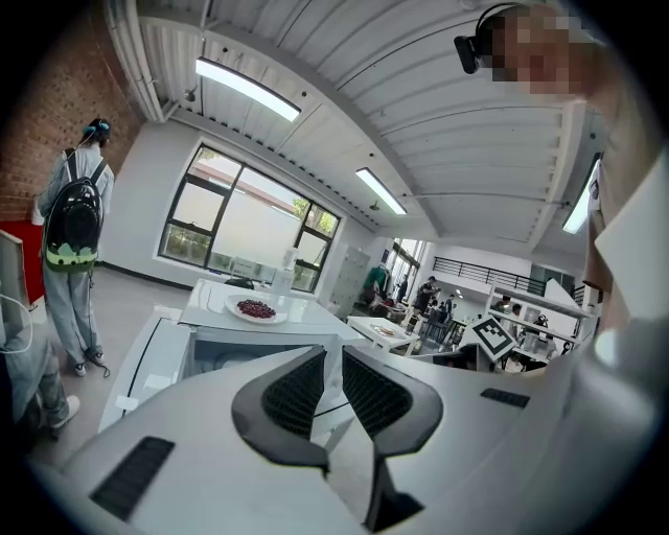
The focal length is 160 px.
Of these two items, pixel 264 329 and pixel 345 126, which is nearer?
pixel 264 329

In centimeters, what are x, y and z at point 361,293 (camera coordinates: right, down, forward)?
(88.1, 74.2, 498.6)

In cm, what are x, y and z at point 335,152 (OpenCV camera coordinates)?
(2.3, -188.5, 218.7)

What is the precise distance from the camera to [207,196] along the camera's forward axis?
2.363m

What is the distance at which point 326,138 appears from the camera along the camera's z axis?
1.925 m

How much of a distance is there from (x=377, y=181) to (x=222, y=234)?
2935 millimetres

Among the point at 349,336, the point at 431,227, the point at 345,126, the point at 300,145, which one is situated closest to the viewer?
the point at 349,336

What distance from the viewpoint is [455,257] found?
207.11 inches

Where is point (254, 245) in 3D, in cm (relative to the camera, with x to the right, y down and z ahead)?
(-167.5, -53.0, 313.9)

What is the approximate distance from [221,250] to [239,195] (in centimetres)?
115.3

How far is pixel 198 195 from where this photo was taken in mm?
2250

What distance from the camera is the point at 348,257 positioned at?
3776mm

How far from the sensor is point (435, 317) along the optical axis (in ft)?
13.774

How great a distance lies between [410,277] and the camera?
5387 mm

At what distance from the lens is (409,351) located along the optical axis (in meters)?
1.806

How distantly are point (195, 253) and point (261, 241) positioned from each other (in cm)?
134.6

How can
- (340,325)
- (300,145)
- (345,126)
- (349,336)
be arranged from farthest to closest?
(300,145), (345,126), (340,325), (349,336)

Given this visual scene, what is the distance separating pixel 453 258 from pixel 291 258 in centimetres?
594.3

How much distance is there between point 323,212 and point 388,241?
2518mm

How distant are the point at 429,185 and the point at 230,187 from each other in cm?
355.8

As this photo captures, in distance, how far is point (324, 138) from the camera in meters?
1.937

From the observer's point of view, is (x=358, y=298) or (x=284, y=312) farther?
(x=358, y=298)

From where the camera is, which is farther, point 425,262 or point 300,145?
point 425,262
